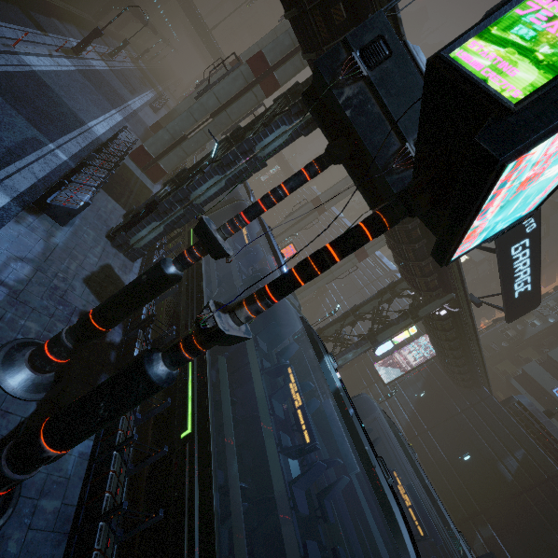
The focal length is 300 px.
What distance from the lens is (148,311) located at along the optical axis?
9.62 meters

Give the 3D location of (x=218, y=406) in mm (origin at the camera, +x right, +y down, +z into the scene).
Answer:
(-1648, 3513, 8327)

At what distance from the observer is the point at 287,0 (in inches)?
378

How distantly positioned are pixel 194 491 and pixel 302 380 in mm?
13908

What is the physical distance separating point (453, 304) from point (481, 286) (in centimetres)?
3732

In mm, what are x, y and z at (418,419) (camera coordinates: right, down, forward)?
(12429, 12454, 26357)

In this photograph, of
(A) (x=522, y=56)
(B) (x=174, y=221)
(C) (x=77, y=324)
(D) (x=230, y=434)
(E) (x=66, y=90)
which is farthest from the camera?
(E) (x=66, y=90)

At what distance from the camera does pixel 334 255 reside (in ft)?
11.6

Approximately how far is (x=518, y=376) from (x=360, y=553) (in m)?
32.1

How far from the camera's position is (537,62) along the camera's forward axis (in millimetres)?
2122

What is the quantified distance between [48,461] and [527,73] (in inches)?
264

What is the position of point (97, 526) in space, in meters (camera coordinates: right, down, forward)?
(-3.12, 4.27, 5.27)

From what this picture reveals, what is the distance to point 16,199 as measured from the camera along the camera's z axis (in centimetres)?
893

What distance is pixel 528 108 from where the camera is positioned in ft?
6.77

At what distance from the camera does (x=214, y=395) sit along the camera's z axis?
8689 mm

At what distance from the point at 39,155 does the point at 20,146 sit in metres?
0.65

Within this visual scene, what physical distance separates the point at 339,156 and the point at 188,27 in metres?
96.5

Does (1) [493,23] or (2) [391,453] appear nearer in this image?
(1) [493,23]

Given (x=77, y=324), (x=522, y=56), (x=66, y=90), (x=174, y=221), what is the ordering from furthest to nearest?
1. (x=66, y=90)
2. (x=174, y=221)
3. (x=77, y=324)
4. (x=522, y=56)

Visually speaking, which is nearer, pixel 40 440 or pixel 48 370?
pixel 40 440

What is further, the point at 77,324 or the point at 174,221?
the point at 174,221

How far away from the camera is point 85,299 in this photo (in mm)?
8995

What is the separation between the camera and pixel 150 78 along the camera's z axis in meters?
46.2
